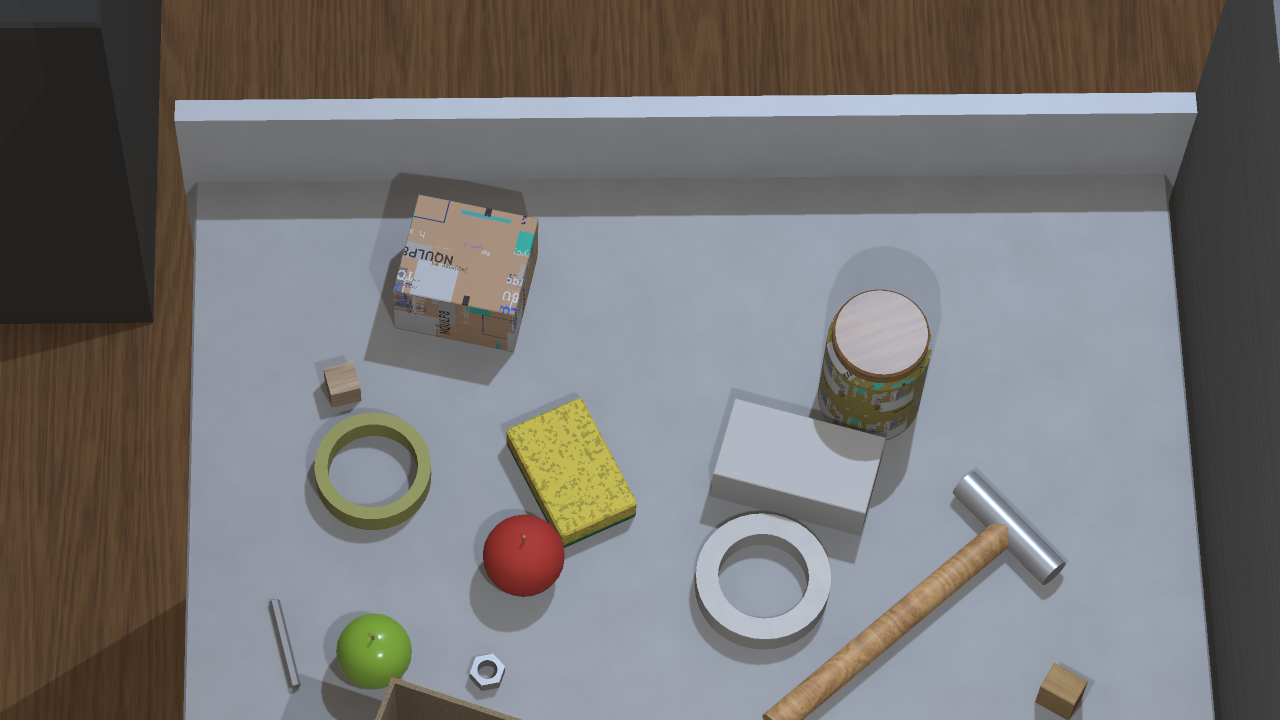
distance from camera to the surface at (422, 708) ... 3.20m
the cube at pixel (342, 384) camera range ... 3.49m
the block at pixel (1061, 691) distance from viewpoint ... 3.38m
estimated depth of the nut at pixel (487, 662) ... 3.40m
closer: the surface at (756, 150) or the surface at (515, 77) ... the surface at (756, 150)
